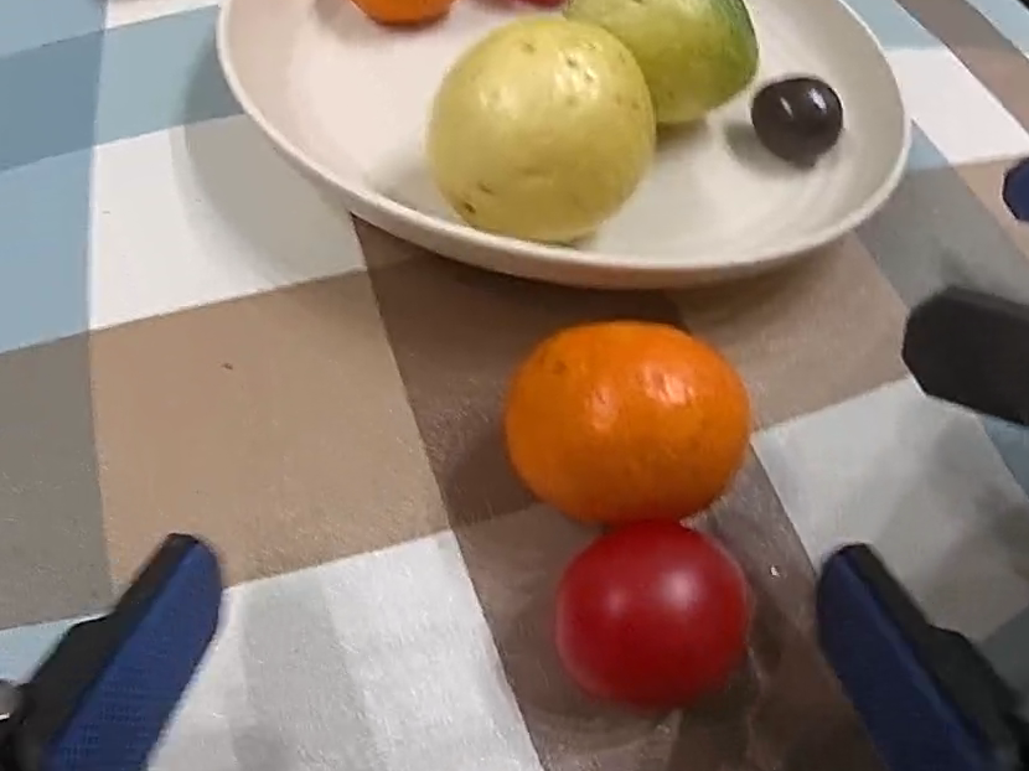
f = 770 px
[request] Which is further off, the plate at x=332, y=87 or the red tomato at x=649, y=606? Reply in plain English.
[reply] The plate.
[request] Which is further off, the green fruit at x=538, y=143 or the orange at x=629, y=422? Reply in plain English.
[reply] The green fruit.
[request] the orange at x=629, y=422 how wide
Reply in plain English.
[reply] About 4.1cm.
